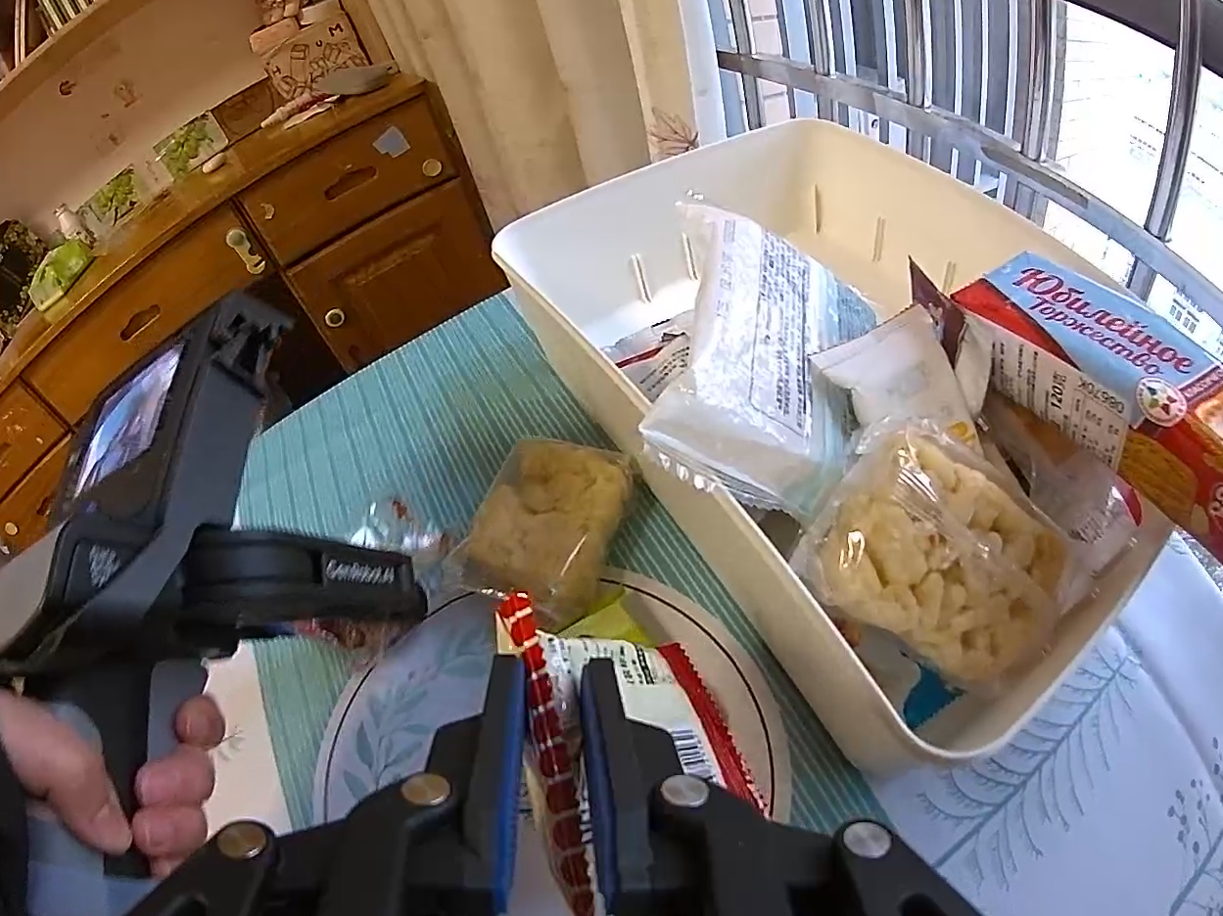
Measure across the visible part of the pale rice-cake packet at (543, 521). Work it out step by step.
True size ≈ 6.1 cm
Edges: (485, 497), (609, 549)
Size in the image = √((609 - 485)² + (549 - 497)²) = 134 px
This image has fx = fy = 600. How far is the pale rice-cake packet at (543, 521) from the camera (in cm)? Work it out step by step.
Depth = focal length × true size / size in the image = 600 × 6.1 / 134 = 27.3 cm
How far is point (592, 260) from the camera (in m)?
0.325
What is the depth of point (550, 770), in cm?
10.4
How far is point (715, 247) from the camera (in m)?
0.198
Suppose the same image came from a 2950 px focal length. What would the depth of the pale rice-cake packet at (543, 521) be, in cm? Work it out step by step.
Depth = focal length × true size / size in the image = 2950 × 6.1 / 134 = 134.3 cm
